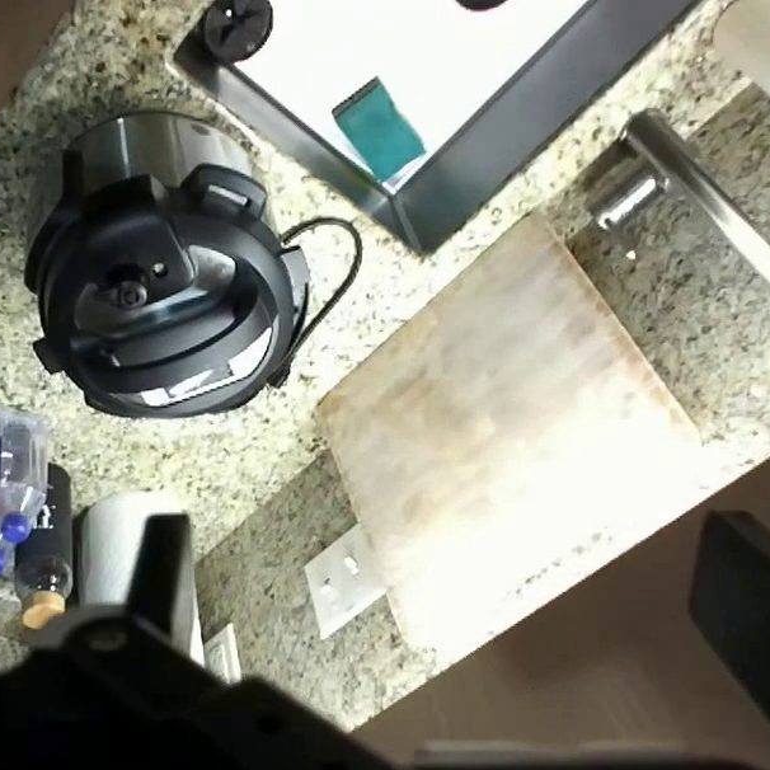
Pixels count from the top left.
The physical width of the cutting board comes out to 37.1 centimetres.
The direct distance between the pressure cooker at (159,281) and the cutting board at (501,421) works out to 44.1 centimetres.
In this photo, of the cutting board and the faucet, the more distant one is the cutting board.
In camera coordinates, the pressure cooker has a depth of 76.5 centimetres.
